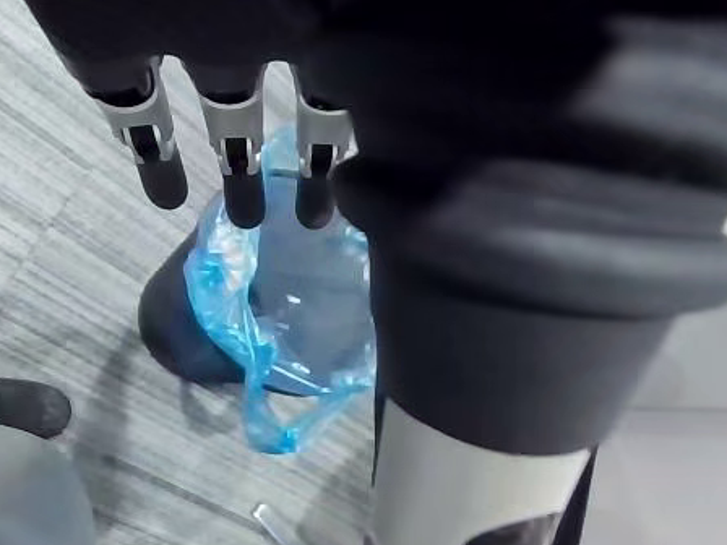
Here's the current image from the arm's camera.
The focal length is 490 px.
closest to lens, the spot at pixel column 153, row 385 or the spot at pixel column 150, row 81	the spot at pixel column 150, row 81
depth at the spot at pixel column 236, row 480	0.625 m
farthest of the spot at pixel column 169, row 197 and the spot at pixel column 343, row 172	the spot at pixel column 169, row 197
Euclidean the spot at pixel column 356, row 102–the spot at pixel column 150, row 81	0.081 m
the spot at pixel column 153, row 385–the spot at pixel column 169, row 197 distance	0.478 m
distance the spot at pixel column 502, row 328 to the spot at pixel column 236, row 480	0.651 m
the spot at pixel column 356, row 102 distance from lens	0.058 m
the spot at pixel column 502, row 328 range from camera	0.059 m
